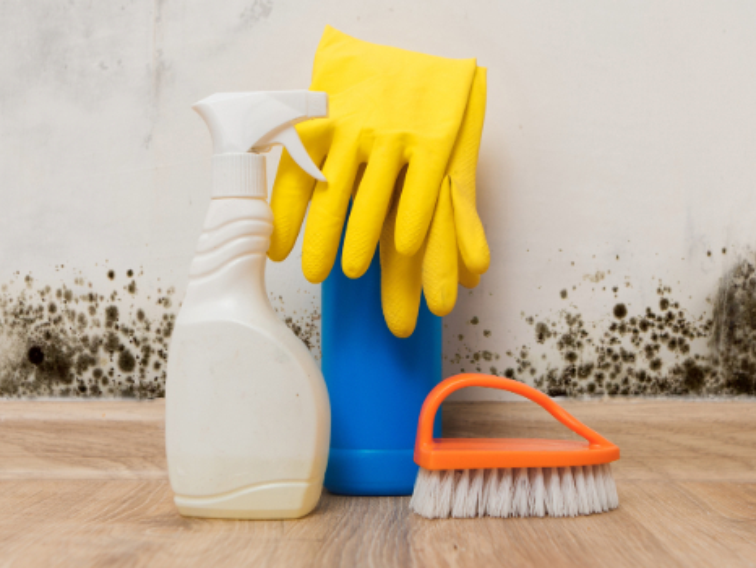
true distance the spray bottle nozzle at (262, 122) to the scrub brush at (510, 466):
11 inches
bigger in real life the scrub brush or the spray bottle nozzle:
The scrub brush
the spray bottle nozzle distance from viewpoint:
24 inches
